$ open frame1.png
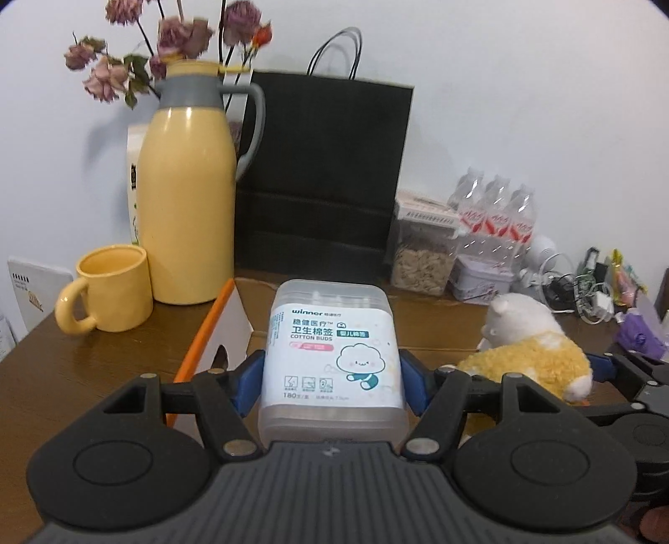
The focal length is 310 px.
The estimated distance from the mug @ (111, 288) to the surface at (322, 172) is 13 inches.
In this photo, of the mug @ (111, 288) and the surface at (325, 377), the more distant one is the mug @ (111, 288).
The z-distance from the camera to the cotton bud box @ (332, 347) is 5 inches.
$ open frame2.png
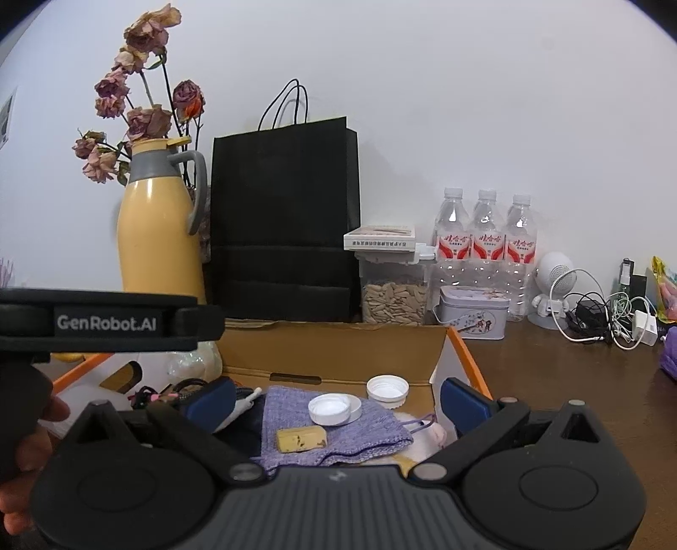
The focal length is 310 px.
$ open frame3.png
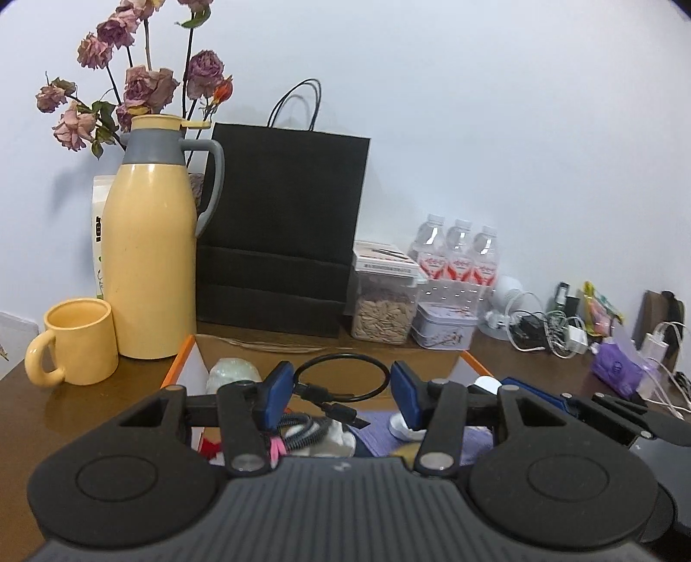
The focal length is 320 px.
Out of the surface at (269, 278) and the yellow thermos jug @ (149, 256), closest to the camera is the yellow thermos jug @ (149, 256).
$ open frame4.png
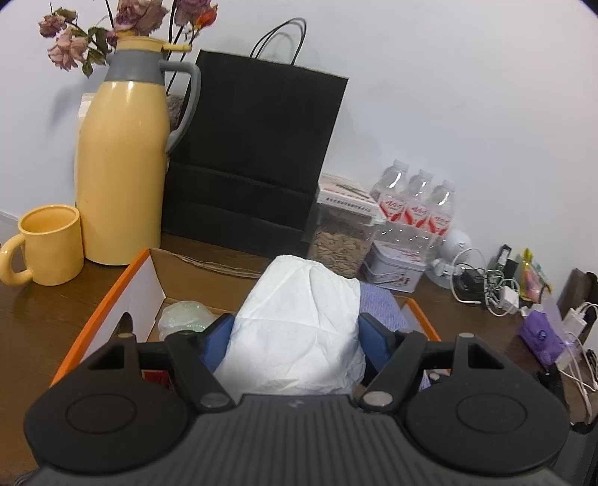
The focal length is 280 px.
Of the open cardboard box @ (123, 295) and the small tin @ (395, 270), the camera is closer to the open cardboard box.
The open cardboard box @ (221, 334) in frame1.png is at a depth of 10 inches.
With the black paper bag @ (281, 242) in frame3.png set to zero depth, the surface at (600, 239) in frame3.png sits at 7 inches.
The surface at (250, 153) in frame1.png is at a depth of 14 inches.
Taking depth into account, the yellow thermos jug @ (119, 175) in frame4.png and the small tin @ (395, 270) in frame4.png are 18 inches apart.
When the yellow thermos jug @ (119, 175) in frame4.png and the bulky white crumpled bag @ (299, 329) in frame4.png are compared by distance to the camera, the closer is the bulky white crumpled bag.
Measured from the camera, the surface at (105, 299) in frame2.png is 3 inches away.
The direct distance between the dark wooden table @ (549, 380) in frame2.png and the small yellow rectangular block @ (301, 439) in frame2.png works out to 12 inches.
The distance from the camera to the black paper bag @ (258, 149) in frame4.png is 17 inches.
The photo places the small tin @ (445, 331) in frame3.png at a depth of 21 inches.
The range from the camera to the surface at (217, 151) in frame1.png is 13 inches.
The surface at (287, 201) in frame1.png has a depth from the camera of 19 inches.
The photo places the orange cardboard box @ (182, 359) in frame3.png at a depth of 11 inches.
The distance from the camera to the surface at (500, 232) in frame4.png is 24 inches.
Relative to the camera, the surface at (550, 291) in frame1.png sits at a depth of 23 inches.
